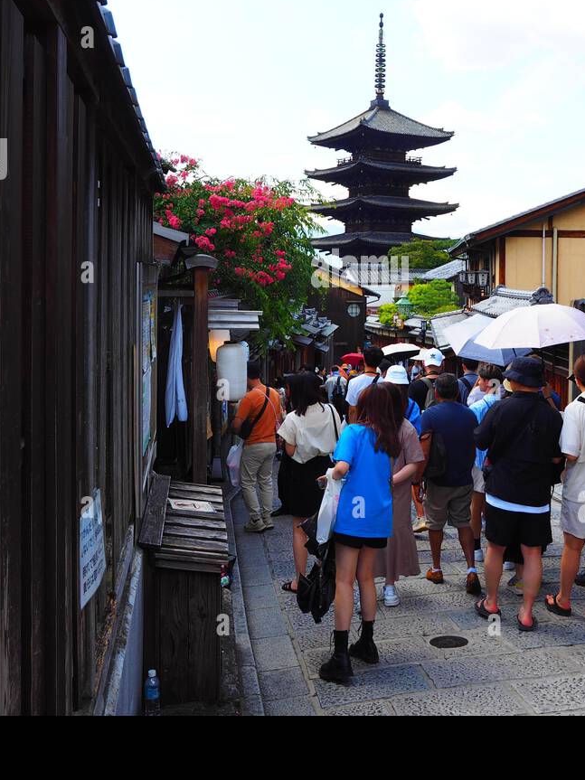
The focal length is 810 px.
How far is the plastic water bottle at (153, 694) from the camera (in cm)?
523.8
